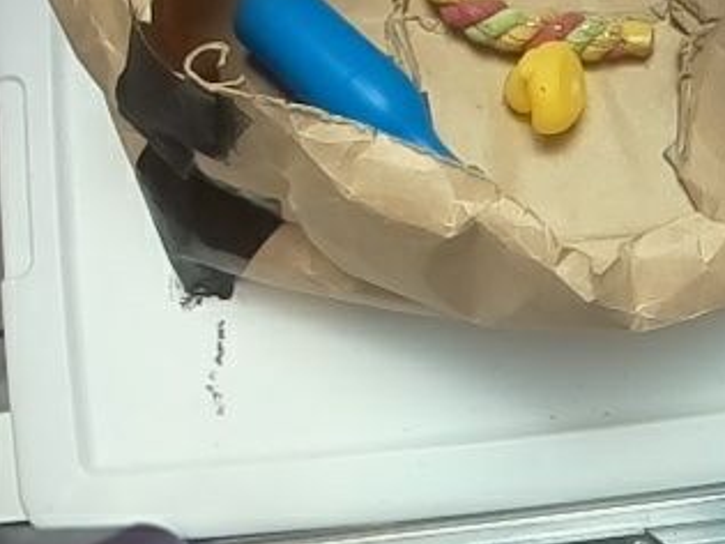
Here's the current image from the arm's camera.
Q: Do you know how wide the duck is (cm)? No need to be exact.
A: 3
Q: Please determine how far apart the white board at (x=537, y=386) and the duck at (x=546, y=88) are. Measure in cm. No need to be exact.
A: 11
